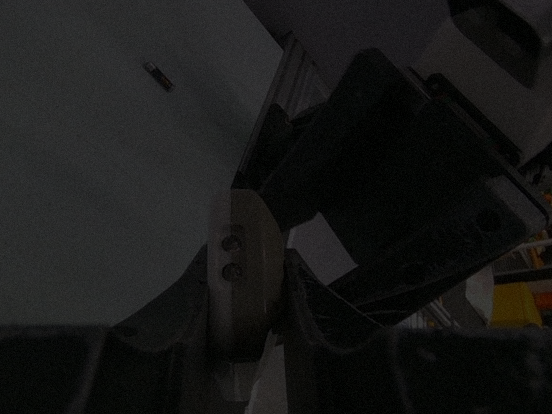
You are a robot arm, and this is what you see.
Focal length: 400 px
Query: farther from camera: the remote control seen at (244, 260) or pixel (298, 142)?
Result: pixel (298, 142)
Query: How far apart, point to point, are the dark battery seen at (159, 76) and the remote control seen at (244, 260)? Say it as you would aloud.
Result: four hundred thirty millimetres
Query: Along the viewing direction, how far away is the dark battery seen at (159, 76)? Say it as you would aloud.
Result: four hundred seventy-five millimetres
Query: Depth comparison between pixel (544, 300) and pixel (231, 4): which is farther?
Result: pixel (544, 300)
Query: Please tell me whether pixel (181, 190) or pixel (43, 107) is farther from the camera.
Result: pixel (181, 190)
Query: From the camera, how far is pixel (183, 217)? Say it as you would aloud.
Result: four hundred fifty-four millimetres
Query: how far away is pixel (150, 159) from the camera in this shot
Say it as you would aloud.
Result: four hundred thirty-nine millimetres
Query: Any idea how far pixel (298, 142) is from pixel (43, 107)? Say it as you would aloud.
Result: two hundred ninety-four millimetres
